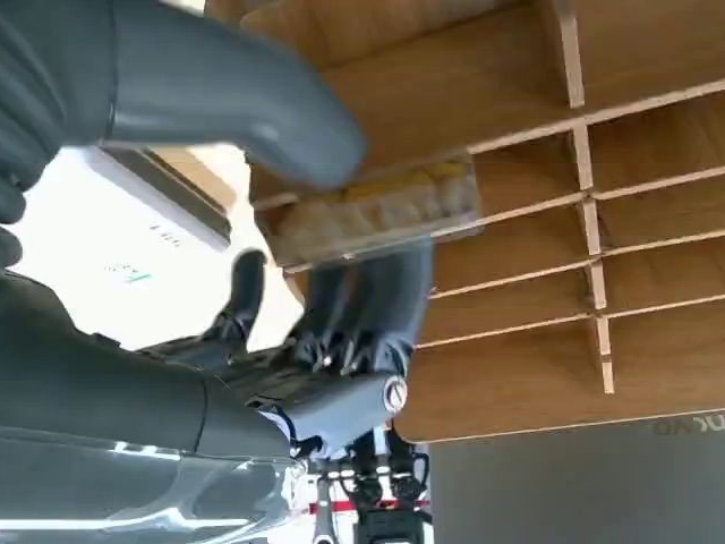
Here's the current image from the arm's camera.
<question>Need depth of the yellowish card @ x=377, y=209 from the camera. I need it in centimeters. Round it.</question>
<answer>approx. 13 centimeters</answer>
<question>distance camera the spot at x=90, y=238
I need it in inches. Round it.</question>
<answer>approx. 10 inches</answer>
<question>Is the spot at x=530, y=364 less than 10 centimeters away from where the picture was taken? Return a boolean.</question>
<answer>false</answer>
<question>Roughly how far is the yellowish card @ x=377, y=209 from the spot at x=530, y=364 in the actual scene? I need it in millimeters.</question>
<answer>approx. 133 millimeters</answer>
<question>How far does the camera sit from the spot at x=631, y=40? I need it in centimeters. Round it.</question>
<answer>approx. 13 centimeters</answer>
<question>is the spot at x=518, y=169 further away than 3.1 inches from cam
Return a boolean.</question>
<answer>true</answer>
